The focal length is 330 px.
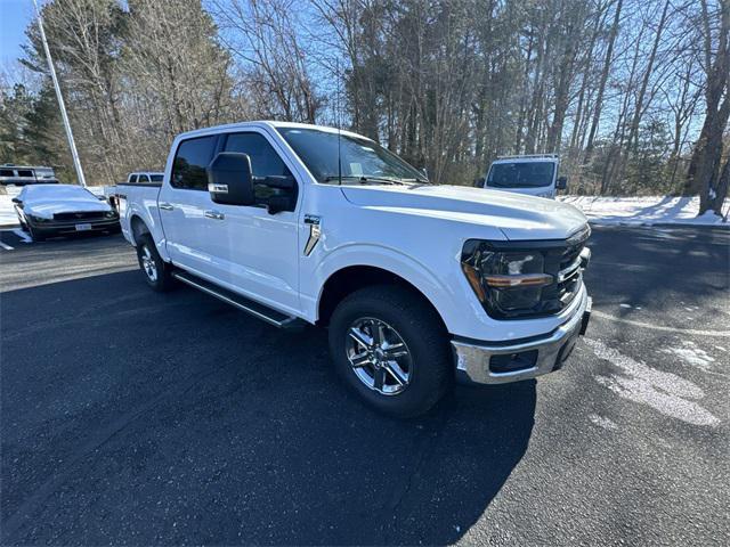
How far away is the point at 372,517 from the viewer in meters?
1.66

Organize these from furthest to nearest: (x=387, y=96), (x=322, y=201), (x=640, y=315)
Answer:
(x=387, y=96) → (x=640, y=315) → (x=322, y=201)

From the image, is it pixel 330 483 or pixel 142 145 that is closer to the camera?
pixel 330 483

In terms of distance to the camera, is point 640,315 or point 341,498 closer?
point 341,498

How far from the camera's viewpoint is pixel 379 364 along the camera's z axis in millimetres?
2338

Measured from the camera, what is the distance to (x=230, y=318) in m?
3.95

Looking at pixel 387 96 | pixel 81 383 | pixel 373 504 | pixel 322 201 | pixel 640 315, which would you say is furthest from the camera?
pixel 387 96

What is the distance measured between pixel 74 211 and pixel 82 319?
6330mm

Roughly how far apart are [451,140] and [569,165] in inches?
456

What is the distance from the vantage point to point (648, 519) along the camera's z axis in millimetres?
1642

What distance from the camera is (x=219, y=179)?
2.31m

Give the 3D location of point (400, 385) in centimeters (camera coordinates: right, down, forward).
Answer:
(25, 77, 227)

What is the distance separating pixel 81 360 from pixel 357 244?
2.98 meters

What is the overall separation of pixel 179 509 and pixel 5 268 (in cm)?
783

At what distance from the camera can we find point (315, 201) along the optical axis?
7.79ft

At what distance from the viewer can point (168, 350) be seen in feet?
10.7

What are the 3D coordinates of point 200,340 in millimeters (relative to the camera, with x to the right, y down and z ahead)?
(-1735, 702, 3463)

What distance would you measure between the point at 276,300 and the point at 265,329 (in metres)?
0.96

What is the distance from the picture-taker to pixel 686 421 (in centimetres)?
231

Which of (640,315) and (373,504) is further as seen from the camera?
(640,315)

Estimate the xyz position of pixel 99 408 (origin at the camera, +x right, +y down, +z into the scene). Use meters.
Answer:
(-1.98, 1.01, 2.45)

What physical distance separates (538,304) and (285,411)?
73.7 inches

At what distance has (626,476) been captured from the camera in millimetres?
1882
